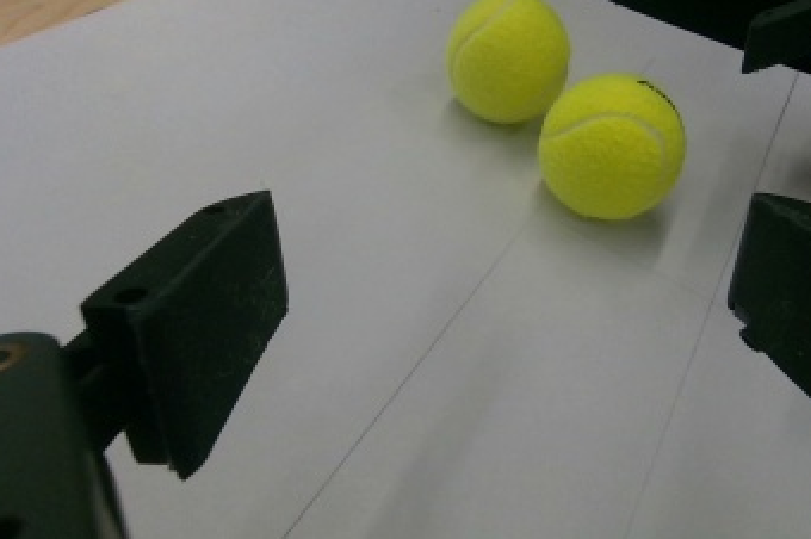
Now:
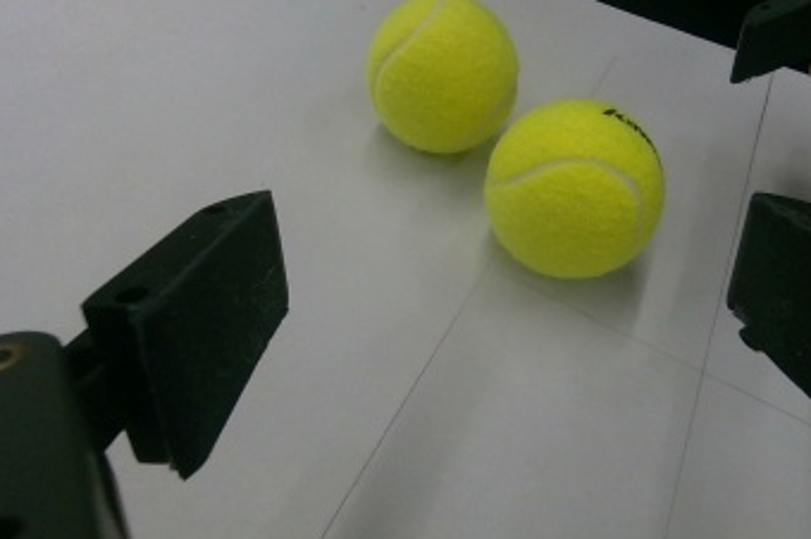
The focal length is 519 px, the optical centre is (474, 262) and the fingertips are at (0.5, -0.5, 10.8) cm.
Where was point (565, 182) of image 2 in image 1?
[605, 132]
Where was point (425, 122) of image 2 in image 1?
[493, 92]
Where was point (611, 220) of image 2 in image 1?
[640, 163]
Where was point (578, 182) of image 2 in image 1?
[615, 131]
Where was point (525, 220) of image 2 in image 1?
[571, 162]
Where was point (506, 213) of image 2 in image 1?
[556, 158]
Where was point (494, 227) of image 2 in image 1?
[545, 173]
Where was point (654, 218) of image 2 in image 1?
[676, 166]
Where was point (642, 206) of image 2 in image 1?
[666, 154]
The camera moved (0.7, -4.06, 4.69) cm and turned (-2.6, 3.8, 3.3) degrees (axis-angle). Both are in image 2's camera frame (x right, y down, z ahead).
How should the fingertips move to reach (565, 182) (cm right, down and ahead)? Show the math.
Same point in image 1: (605, 132)
Lens distortion: small
With the camera's turn undone = (605, 132) rotated by (2.6, -3.8, -3.3) degrees = (562, 102)
Shift in y = 102 − 182 = -80 px
Pixels from centre = 102 − 262 = -160 px
Depth = (focal length × move down − pixels from centre × move ahead) / shift = (519 × (-4.06) − (-160) × 4.69) / (-80) = (-2107.14 − (-750.4)) / (-80) = -1356.74 / (-80) = 17.0 cm
Right of the camera = (x − centre x) × depth / focal length = (565 − 474) × 17.0 / 519 = 3.0 cm
Down from the camera = (y − centre y) × depth / focal length = (182 − 262) × 17.0 / 519 = -2.6 cm
From the fingertips = (right, down, depth) − fingertips = (3.0, -2.6, 17.0) − (0.5, -0.5, 10.8) = (2.5, -2.1, 6.2) cm
Between the fingers? no
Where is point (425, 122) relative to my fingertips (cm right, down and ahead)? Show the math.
Same point in image 1: (493, 92)
Lens distortion: small
With the camera's turn undone = (493, 92) rotated by (2.6, -3.8, -3.3) degrees = (448, 66)
Shift in y = 66 − 122 = -56 px
Pixels from centre = 66 − 262 = -196 px
Depth = (focal length × move down − pixels from centre × move ahead) / shift = (519 × (-4.06) − (-196) × 4.69) / (-56) = (-2107.14 − (-919.24)) / (-56) = -1187.9 / (-56) = 21.2 cm
Right of the camera = (x − centre x) × depth / focal length = (425 − 474) × 21.2 / 519 = -2.0 cm
Down from the camera = (y − centre y) × depth / focal length = (122 − 262) × 21.2 / 519 = -5.7 cm
From the fingertips = (right, down, depth) − fingertips = (-2.0, -5.7, 21.2) − (0.5, -0.5, 10.8) = (-2.5, -5.2, 10.4) cm
Between the fingers? no
